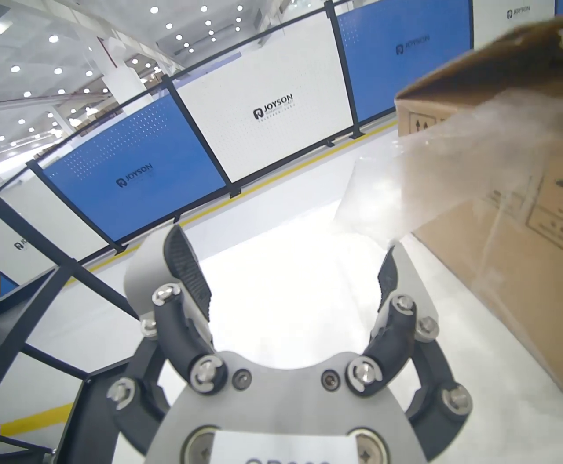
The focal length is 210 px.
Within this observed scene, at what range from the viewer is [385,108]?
227.1 cm

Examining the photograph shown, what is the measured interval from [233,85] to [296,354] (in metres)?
2.22

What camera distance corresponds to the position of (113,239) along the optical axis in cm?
222.3

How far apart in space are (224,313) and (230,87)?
2135 mm

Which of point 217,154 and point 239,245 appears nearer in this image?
point 239,245

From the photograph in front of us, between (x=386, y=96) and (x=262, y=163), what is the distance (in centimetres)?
151.5

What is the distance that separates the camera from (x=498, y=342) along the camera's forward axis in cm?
15.7

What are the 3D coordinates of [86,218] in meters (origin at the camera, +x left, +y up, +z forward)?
(2.011, 0.143, 2.001)

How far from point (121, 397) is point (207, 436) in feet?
0.11

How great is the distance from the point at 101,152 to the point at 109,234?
882 millimetres

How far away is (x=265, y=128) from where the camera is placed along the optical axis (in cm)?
209.8

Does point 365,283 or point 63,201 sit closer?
point 365,283

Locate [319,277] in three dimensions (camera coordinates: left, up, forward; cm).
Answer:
(-4.3, -6.0, 27.9)

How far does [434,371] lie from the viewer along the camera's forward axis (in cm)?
6.9

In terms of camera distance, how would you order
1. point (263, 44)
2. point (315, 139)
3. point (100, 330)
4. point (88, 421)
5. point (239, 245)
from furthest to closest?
point (315, 139) > point (263, 44) > point (100, 330) > point (88, 421) > point (239, 245)

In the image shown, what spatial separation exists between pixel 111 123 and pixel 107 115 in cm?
6.7

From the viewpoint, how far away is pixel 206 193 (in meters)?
2.26

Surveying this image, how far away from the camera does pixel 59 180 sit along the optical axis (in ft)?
5.84

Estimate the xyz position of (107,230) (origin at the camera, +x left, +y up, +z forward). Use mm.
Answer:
(1907, 25, 2152)

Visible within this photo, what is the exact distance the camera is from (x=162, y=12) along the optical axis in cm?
369.5

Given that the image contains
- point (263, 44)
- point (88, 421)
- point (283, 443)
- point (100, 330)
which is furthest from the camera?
point (263, 44)

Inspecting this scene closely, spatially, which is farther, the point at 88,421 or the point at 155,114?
the point at 155,114

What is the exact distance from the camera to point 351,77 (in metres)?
2.04
